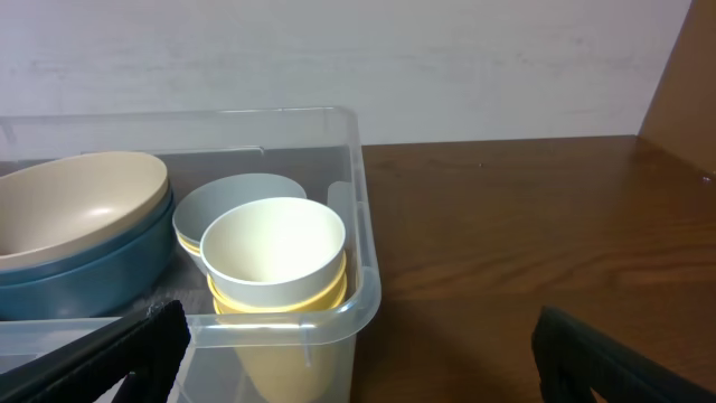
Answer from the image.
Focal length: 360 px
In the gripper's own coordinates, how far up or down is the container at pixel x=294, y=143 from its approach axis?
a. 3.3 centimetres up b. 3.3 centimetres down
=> b
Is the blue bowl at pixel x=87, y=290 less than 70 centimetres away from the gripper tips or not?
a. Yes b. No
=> a
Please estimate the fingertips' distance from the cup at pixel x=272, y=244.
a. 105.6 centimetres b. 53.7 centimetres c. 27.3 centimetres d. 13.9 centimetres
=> d
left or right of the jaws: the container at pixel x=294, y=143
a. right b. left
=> b
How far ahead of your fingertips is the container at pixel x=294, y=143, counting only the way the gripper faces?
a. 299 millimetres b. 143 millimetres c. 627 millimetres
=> a
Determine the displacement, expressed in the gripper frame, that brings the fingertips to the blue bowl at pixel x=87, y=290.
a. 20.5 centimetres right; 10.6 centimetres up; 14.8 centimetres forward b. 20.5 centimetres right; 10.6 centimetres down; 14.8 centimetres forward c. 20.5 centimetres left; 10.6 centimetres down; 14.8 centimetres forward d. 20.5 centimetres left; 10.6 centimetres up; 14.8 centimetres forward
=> c
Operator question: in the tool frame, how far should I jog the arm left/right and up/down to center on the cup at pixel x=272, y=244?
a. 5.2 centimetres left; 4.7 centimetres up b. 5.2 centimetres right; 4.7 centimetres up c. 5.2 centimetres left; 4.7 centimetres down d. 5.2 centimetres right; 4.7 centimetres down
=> c
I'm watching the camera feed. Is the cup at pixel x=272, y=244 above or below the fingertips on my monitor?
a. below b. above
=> b
